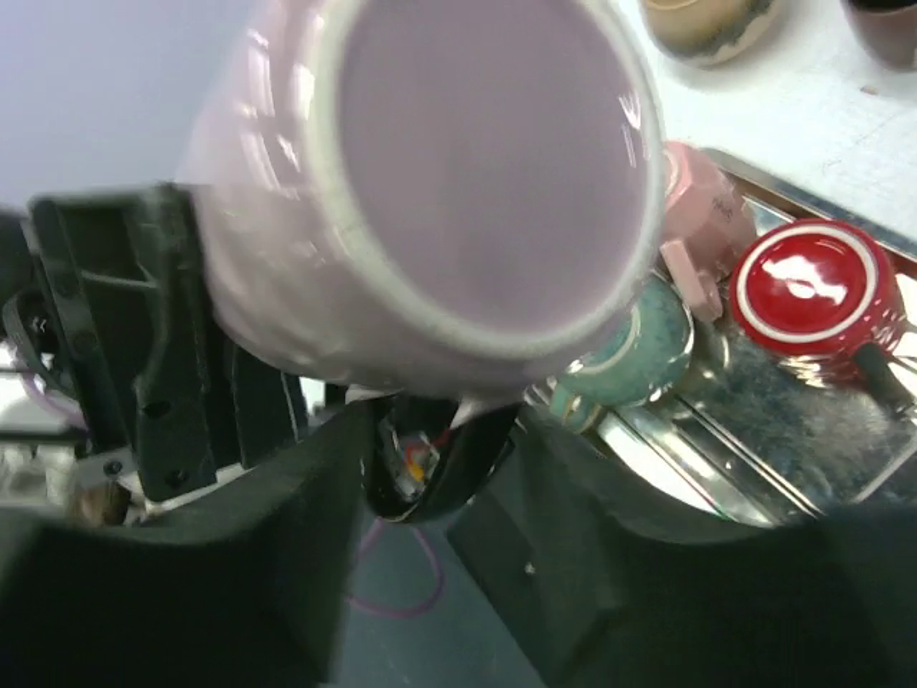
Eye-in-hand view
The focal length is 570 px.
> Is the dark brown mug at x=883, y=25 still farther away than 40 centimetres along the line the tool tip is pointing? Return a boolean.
false
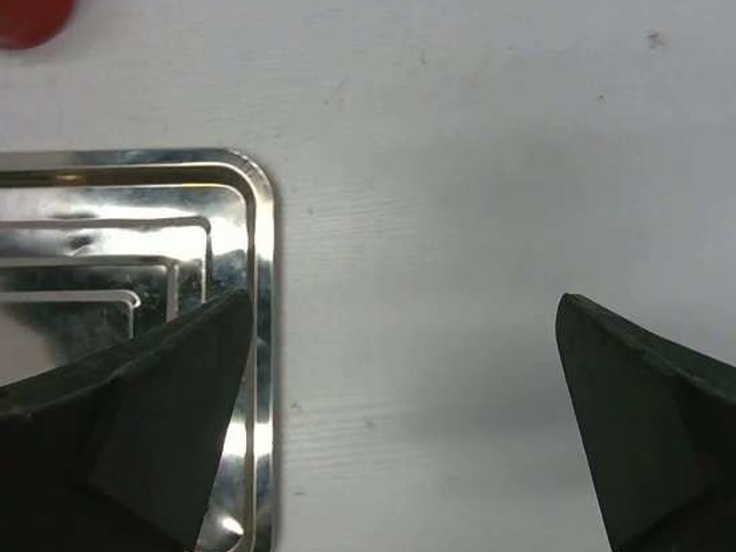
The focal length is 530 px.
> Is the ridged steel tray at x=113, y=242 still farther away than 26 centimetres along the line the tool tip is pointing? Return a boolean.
false
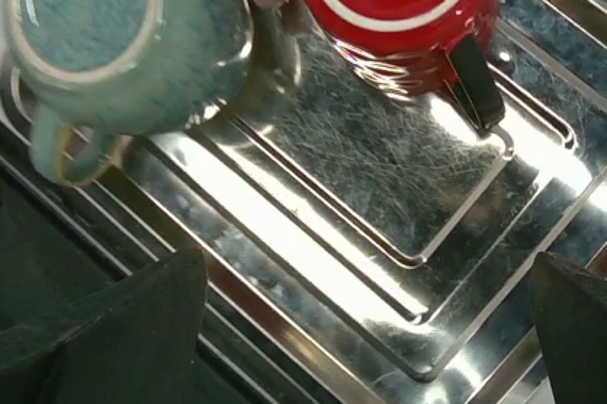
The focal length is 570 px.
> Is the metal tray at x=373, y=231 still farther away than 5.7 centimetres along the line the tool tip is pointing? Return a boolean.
true
